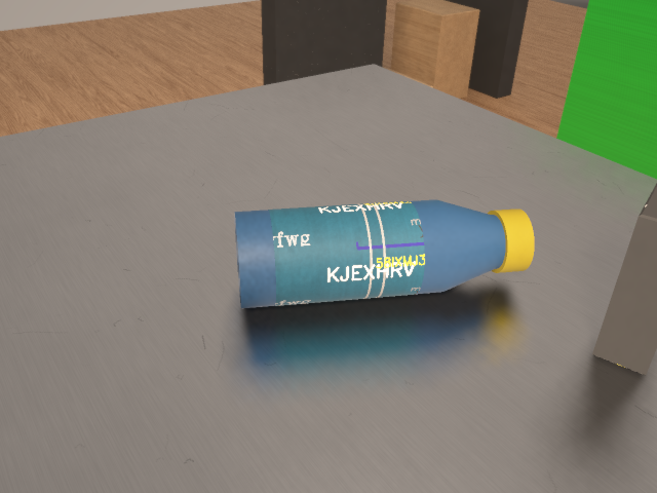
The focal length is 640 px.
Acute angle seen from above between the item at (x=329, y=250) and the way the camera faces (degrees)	79
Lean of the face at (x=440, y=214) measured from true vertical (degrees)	74
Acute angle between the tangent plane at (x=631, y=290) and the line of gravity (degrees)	0
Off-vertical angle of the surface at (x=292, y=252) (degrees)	38
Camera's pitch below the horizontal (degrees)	33
